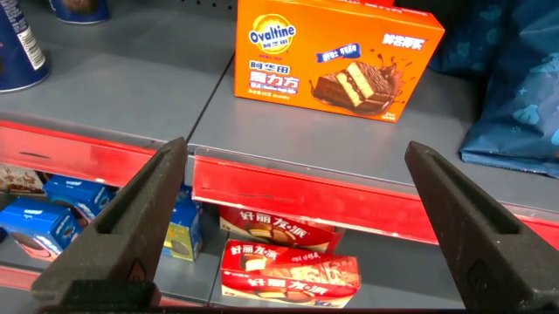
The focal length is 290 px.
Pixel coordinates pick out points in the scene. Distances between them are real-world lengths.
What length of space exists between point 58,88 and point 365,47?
302 millimetres

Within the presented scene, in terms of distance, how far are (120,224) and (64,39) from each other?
38.6cm

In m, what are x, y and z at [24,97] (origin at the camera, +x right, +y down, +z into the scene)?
(-0.240, -0.056, 0.268)

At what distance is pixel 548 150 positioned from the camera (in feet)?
0.85

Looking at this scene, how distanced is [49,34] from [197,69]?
193 mm

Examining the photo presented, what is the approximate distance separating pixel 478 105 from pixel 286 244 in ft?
1.46

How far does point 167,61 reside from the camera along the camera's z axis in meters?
0.35

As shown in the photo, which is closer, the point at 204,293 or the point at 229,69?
the point at 229,69

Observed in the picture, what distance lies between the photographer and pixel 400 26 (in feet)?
0.80

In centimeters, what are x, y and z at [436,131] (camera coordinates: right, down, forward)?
(17.5, -2.8, 31.4)

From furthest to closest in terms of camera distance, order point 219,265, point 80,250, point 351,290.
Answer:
1. point 219,265
2. point 351,290
3. point 80,250

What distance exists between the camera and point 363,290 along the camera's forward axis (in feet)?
2.12

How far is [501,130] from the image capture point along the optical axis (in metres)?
0.28

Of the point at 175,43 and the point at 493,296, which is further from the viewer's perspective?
the point at 175,43

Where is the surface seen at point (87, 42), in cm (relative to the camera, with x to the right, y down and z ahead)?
(-23.7, -14.3, 35.3)

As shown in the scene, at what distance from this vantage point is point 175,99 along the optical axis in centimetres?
29.6

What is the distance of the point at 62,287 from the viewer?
0.06m

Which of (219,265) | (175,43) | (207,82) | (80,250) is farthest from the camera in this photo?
(219,265)

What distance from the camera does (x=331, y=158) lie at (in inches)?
10.32

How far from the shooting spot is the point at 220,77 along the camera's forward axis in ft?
1.10

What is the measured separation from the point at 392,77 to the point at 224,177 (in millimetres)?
186

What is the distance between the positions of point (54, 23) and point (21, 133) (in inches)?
8.48
